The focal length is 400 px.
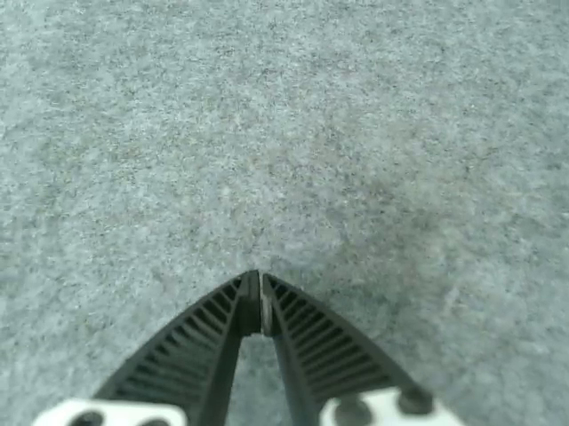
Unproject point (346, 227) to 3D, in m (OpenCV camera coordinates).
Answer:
(0.028, 0.006, 0.177)

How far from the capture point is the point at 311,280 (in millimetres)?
167

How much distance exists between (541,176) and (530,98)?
0.048 meters

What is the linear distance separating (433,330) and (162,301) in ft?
0.356

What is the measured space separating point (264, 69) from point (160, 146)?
0.231 ft

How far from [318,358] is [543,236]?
0.461ft

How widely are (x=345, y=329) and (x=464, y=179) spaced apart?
0.408 feet

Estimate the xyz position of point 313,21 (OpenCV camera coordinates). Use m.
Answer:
(0.017, -0.111, 0.233)

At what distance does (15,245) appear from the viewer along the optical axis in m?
0.170

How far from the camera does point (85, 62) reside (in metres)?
0.214

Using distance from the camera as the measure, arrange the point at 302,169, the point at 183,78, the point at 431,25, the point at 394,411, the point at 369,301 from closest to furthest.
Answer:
the point at 394,411 < the point at 369,301 < the point at 302,169 < the point at 183,78 < the point at 431,25

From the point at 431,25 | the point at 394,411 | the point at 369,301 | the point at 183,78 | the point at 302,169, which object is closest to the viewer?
the point at 394,411

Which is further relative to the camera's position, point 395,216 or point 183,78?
point 183,78

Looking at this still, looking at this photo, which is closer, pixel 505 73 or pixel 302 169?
pixel 302 169

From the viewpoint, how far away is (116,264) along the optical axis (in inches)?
6.60

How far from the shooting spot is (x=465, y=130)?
0.202 m

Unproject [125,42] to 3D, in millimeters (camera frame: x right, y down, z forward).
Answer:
(-87, -95, 222)

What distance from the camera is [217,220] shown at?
177mm

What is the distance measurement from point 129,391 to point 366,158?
14.7 centimetres

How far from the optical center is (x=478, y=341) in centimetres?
15.8

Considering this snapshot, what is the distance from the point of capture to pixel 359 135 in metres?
0.199

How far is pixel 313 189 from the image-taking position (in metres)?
0.185

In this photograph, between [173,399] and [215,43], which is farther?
[215,43]
